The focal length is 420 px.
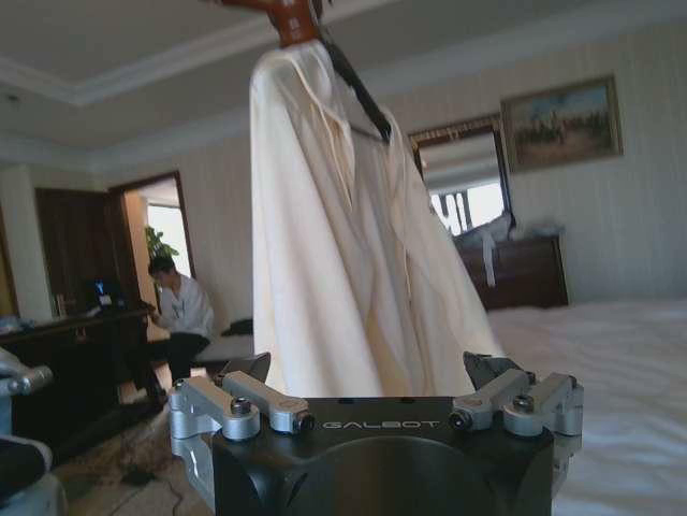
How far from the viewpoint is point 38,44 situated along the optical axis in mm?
2752

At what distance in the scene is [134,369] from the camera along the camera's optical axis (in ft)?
10.882

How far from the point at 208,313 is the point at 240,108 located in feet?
6.323

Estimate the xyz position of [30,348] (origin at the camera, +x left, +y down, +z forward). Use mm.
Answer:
(1774, 481, 2357)

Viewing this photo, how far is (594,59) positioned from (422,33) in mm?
1331

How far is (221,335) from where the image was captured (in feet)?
13.093

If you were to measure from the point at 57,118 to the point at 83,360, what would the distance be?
2187 millimetres

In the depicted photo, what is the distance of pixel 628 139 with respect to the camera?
3160mm

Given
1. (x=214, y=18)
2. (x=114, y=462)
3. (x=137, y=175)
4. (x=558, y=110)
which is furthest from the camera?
(x=137, y=175)

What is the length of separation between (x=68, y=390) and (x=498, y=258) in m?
2.992

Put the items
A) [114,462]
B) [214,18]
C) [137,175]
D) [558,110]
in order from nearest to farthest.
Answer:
[114,462] → [214,18] → [558,110] → [137,175]

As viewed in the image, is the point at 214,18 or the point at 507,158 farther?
the point at 507,158

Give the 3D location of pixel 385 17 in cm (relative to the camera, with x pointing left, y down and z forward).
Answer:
(-27.1, -166.0, 284.5)

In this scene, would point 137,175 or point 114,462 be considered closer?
point 114,462

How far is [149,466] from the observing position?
2239 mm

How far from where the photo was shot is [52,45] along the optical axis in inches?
109.77

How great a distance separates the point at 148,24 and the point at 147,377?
2542 mm

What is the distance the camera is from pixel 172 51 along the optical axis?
10.110 feet

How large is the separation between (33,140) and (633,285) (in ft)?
17.597

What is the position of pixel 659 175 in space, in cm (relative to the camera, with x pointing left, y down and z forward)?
(-232.9, -64.9, 311.5)

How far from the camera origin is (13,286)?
4.019 meters

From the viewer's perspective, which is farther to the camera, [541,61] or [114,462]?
[541,61]

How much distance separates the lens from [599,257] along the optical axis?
10.676ft
